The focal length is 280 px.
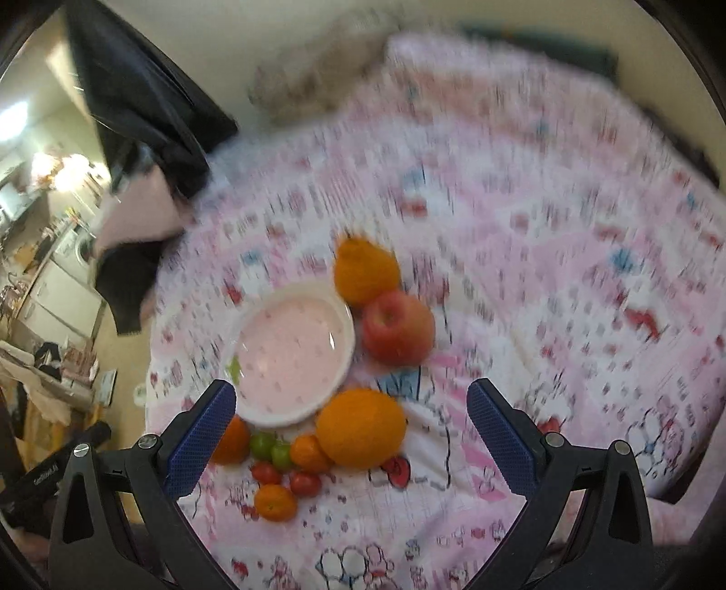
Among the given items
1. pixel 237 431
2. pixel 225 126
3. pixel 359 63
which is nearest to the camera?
pixel 237 431

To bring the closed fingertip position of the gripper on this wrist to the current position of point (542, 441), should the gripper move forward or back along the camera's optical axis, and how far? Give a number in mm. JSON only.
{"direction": "back", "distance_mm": 68}

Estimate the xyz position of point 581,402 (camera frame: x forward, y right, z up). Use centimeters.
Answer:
(18.7, 22.1, -9.6)

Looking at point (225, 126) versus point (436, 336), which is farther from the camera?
point (225, 126)

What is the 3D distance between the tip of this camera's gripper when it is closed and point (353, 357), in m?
0.20

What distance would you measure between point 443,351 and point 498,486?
0.514 feet

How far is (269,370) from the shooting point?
0.36 metres

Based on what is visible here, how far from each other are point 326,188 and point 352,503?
54.1cm

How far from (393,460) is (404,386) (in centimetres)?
7.9

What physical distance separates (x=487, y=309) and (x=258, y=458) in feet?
1.03

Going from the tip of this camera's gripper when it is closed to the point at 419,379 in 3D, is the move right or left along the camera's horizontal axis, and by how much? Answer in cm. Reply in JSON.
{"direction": "right", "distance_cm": 7.0}

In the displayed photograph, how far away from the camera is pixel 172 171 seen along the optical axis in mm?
632

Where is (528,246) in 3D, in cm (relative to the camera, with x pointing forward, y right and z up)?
(29.8, 22.3, 7.0)

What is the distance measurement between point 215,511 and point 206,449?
297mm

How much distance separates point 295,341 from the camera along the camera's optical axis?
0.37 metres

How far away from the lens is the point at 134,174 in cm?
67.0

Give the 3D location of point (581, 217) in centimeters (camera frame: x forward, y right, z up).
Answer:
(28.7, 33.0, 12.1)

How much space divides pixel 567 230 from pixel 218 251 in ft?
2.12

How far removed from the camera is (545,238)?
0.29m

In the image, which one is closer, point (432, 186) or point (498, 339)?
point (498, 339)

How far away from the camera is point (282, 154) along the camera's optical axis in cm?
78.0

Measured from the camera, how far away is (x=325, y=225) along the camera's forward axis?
481 millimetres

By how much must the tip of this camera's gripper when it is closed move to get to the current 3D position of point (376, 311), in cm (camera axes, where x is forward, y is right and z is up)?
(15.6, 2.5, 2.7)

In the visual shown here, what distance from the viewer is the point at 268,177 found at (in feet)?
2.27

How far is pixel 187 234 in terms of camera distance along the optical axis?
1.999 ft

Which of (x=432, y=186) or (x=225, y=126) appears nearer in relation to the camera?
(x=432, y=186)

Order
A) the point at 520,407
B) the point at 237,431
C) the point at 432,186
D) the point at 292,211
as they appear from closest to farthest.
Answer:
the point at 520,407 → the point at 237,431 → the point at 432,186 → the point at 292,211
